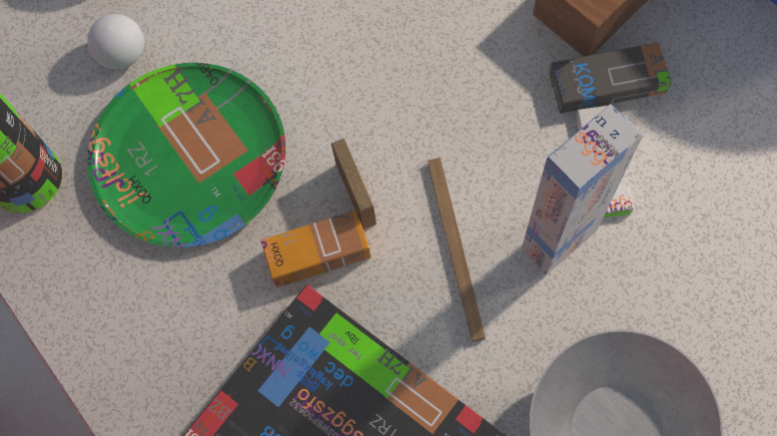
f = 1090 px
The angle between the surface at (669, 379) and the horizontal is 49°.
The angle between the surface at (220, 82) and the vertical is 69°.
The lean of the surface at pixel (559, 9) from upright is 0°.
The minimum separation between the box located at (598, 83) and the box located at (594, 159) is 2.8 in.
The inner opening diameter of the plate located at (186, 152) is 5.3 in.
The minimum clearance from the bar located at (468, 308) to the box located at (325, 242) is 2.1 in.
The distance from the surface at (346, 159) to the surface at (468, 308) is 5.2 in.
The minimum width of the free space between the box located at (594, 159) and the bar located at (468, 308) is 1.6 in.
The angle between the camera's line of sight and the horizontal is 72°.
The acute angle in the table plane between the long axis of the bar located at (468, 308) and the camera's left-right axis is 78°.
